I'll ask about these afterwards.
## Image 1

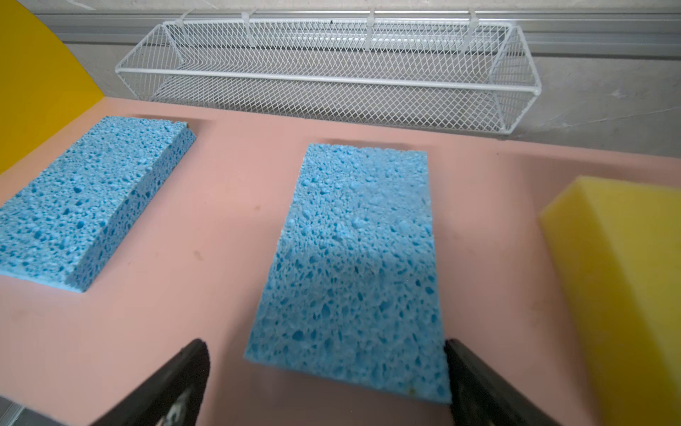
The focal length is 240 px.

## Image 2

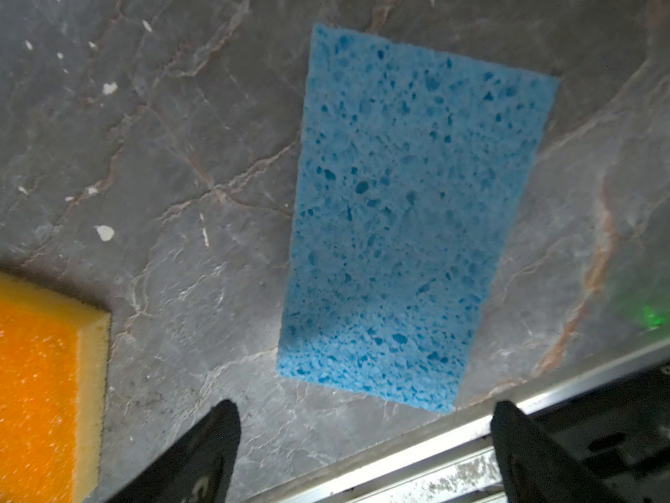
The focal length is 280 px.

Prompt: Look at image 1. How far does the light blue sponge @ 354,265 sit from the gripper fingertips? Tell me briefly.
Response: approx 3.3 centimeters

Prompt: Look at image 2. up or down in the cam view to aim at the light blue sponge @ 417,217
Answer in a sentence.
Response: Go up to aim at the light blue sponge @ 417,217.

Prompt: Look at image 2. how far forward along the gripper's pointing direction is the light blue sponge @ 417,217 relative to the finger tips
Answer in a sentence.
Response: The light blue sponge @ 417,217 is 3.0 centimeters ahead.

